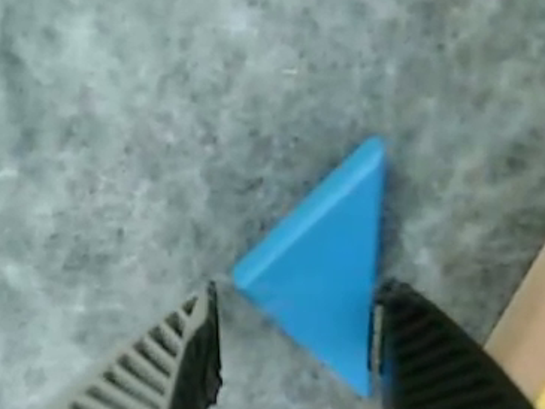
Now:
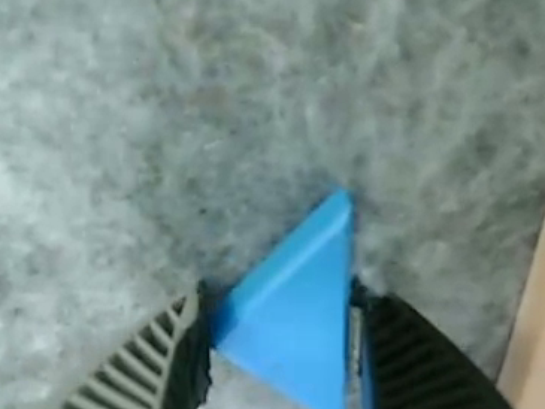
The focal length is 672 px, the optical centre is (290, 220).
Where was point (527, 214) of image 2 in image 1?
[529, 239]
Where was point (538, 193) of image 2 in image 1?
[542, 223]
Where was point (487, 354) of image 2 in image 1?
hidden
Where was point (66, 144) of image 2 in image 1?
[160, 17]
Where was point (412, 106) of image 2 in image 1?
[473, 100]
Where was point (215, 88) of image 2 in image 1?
[317, 18]
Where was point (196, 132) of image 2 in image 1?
[282, 52]
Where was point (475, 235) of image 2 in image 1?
[479, 244]
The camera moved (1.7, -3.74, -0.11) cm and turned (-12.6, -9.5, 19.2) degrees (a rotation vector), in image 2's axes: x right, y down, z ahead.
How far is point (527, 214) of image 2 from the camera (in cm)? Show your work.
Same point in image 1: (529, 239)
Lens distortion: small
Corrected for the turn = (529, 239) rotated by (12.6, 9.5, -19.2) degrees = (638, -22)
Shift in y = -22 − 214 = -236 px
Pixels from centre = -22 − 220 = -242 px
Depth = (focal length × move down − pixels from centre × move ahead) ÷ shift = (672 × (-3.74) − (-242) × (-0.11)) ÷ (-236) = (-2513.28 − 26.62) ÷ (-236) = -2539.9 ÷ (-236) = 10.8 cm
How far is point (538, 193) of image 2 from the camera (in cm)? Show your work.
Same point in image 1: (542, 223)
Lens distortion: small
Corrected for the turn = (542, 223) rotated by (12.6, 9.5, -19.2) degrees = (649, -45)
Shift in y = -45 − 193 = -238 px
Pixels from centre = -45 − 220 = -265 px
Depth = (focal length × move down − pixels from centre × move ahead) ÷ shift = (672 × (-3.74) − (-265) × (-0.11)) ÷ (-238) = (-2513.28 − 29.15) ÷ (-238) = -2542.43 ÷ (-238) = 10.7 cm
